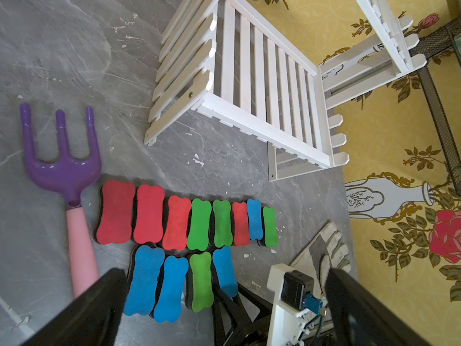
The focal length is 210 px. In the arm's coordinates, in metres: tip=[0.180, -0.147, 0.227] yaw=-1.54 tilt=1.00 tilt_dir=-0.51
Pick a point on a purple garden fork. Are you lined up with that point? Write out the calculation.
Purple garden fork: at (61, 160)
Where the gripper would land if lowered straight down: (108, 254)
Offset right in the image: about -0.067 m
Offset up in the image: about 0.099 m
Image right, in the arm's axes = (cos(yaw), sin(yaw)) = (cos(-1.54), sin(-1.54)) = (0.031, -1.000)
Image up, in the arm's axes = (-sin(yaw), cos(yaw)) = (1.000, 0.031)
Move = offset right * image right + offset up * image up = -0.067 * (0.031, -1.000) + 0.099 * (1.000, 0.031) = (0.097, 0.070) m
Goal = tip + move = (0.180, -0.147) + (0.097, 0.070) = (0.277, -0.077) m
Length of the move = sqrt(0.097^2 + 0.070^2) = 0.120 m
Lined up (within 0.02 m)? 0.120 >= 0.02, so no
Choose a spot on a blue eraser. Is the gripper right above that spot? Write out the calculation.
Blue eraser: at (224, 271)
Where the gripper would land if lowered straight down: (108, 254)
Offset right in the image: about 0.167 m
Offset up in the image: about -0.029 m
Image right, in the arm's axes = (cos(yaw), sin(yaw)) = (cos(-1.54), sin(-1.54)) = (0.031, -1.000)
Image up, in the arm's axes = (-sin(yaw), cos(yaw)) = (1.000, 0.031)
Move = offset right * image right + offset up * image up = 0.167 * (0.031, -1.000) + (-0.029) * (1.000, 0.031) = (-0.024, -0.168) m
Goal = tip + move = (0.180, -0.147) + (-0.024, -0.168) = (0.156, -0.315) m
Length of the move = sqrt((-0.024)^2 + (-0.168)^2) = 0.170 m
Lined up (within 0.02 m)? 0.170 >= 0.02, so no
